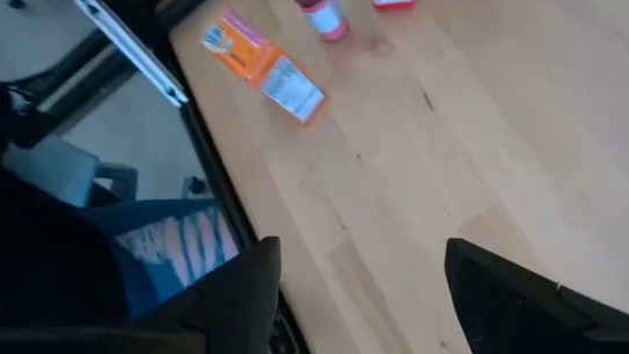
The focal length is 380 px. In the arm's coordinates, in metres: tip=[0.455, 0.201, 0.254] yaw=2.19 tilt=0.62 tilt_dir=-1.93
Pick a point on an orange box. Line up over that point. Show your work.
Orange box: pixel (255, 59)
Where the gripper would land: (446, 248)
Offset right in the image ≈ -0.132 m
Offset up in the image ≈ 0.151 m
Image right, in the arm's axes = (cos(yaw), sin(yaw)) = (cos(2.19), sin(2.19)) = (-0.580, 0.814)
Image up, in the arm's axes = (-sin(yaw), cos(yaw)) = (-0.814, -0.580)
Move = offset right × image right + offset up × image up = -0.132 × (-0.580, 0.814) + 0.151 × (-0.814, -0.580) = (-0.046, -0.195) m
Target = tip + move = (0.455, 0.201) + (-0.046, -0.195) = (0.409, 0.006) m
Distance to move = √((-0.046)² + (-0.195)²) = 0.200 m
Lined up already (within 0.02 m)? 0.200 ≥ 0.02, so no
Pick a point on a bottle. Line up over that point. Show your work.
Bottle: pixel (322, 18)
Where the gripper would land: (446, 248)
Offset right in the image ≈ -0.109 m
Offset up in the image ≈ 0.228 m
Image right, in the arm's axes = (cos(yaw), sin(yaw)) = (cos(2.19), sin(2.19)) = (-0.580, 0.814)
Image up, in the arm's axes = (-sin(yaw), cos(yaw)) = (-0.814, -0.580)
Move = offset right × image right + offset up × image up = -0.109 × (-0.580, 0.814) + 0.228 × (-0.814, -0.580) = (-0.122, -0.221) m
Target = tip + move = (0.455, 0.201) + (-0.122, -0.221) = (0.333, -0.020) m
Distance to move = √((-0.122)² + (-0.221)²) = 0.252 m
Lined up already (within 0.02 m)? 0.252 ≥ 0.02, so no
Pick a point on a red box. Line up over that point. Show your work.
Red box: pixel (391, 2)
Where the gripper would land: (446, 248)
Offset right in the image ≈ -0.044 m
Offset up in the image ≈ 0.250 m
Image right, in the arm's axes = (cos(yaw), sin(yaw)) = (cos(2.19), sin(2.19)) = (-0.580, 0.814)
Image up, in the arm's axes = (-sin(yaw), cos(yaw)) = (-0.814, -0.580)
Move = offset right × image right + offset up × image up = -0.044 × (-0.580, 0.814) + 0.250 × (-0.814, -0.580) = (-0.178, -0.181) m
Target = tip + move = (0.455, 0.201) + (-0.178, -0.181) = (0.277, 0.020) m
Distance to move = √((-0.178)² + (-0.181)²) = 0.254 m
Lined up already (within 0.02 m)? 0.254 ≥ 0.02, so no
